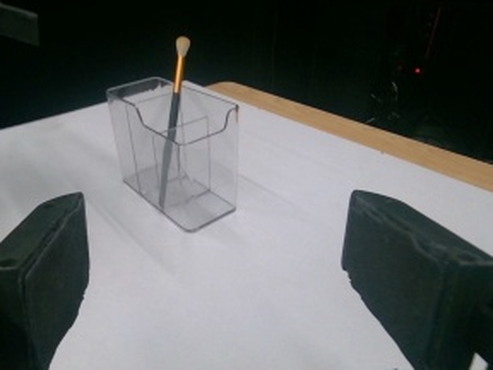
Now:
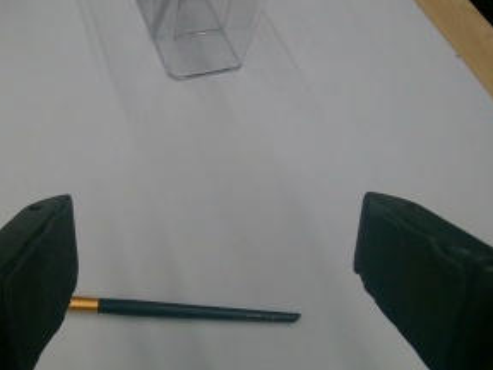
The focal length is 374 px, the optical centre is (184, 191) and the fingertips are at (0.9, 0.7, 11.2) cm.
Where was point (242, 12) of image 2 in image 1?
[220, 176]
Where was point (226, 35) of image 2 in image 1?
[215, 192]
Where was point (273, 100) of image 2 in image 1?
[271, 222]
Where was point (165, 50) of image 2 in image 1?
[174, 215]
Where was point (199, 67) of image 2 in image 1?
[205, 218]
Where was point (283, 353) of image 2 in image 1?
out of view
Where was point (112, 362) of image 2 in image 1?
out of view
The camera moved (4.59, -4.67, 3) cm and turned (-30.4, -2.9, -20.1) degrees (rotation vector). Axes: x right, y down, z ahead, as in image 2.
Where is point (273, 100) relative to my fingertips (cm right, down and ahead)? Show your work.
Match in image 1: (271, 222)
Lens distortion: small
With the camera's turn undone = (271, 222) rotated by (30.4, 2.9, 20.1) degrees = (319, 52)
Disparity in y = 52 - 100 = -48 px
Pixels from centre = 52 - 191 = -139 px
Depth = (focal length * move down - pixels from centre * move ahead) / disparity = (374 * (-4.67) - (-139) * 3) / (-48) = (-1746.58 - (-417)) / (-48) = -1329.58 / (-48) = 27.7 cm
Right of the camera = (x - centre x) * depth / focal length = (273 - 184) * 27.7 / 374 = 6.6 cm
Down from the camera = (y - centre y) * depth / focal length = (100 - 191) * 27.7 / 374 = -6.7 cm
Offset = (right, down, depth) - fingertips = (6.6, -6.7, 27.7) - (0.9, 0.7, 11.2) = (5.7, -7.4, 16.5) cm
Would the fingertips close on that exact spot? no
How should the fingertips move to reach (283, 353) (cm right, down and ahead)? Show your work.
Match in image 1: out of view, so can't triangulate
Depth ~ 19.8 cm
Right of the camera = (x - centre x) * depth / focal length = (283 - 184) * 19.8 / 374 = 5.2 cm
Down from the camera = (y - centre y) * depth / focal length = (353 - 191) * 19.8 / 374 = 8.6 cm
Offset = (right, down, depth) - fingertips = (5.2, 8.6, 19.8) - (0.9, 0.7, 11.2) = (4.3, 7.9, 8.6) cm
Would the fingertips close on that exact spot? no
